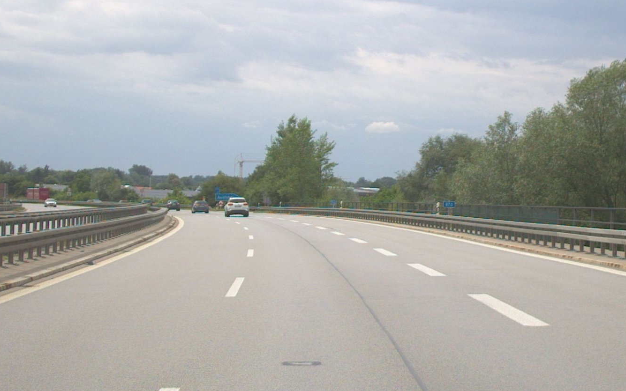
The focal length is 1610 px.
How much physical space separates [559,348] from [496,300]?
6.96 metres

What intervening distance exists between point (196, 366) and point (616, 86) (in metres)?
64.8

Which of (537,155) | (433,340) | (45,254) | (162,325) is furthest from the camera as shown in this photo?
(537,155)

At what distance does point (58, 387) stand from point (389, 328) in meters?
6.25

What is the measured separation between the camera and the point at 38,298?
933 inches

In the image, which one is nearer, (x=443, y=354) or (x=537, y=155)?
(x=443, y=354)

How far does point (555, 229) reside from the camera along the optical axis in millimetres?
45315

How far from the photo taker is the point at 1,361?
14604 mm

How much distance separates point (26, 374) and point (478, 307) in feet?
28.8

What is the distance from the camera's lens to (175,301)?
2261 cm

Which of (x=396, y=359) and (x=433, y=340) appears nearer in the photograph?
(x=396, y=359)

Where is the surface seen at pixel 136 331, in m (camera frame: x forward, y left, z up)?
(17.79, 1.95, -1.49)

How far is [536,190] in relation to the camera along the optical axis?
257 feet

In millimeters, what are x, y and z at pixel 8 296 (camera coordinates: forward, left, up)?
(24195, 4565, -1508)

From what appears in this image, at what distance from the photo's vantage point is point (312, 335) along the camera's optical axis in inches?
677

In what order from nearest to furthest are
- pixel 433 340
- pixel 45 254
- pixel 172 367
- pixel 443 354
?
pixel 172 367 → pixel 443 354 → pixel 433 340 → pixel 45 254

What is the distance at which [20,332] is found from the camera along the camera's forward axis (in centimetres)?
1775

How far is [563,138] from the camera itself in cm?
7879

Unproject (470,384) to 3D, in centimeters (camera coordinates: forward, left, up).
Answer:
(1275, -125, -149)

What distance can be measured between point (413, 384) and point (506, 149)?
67577 mm

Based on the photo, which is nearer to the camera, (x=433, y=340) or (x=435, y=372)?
(x=435, y=372)

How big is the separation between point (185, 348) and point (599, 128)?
207ft

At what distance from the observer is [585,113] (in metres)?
76.8
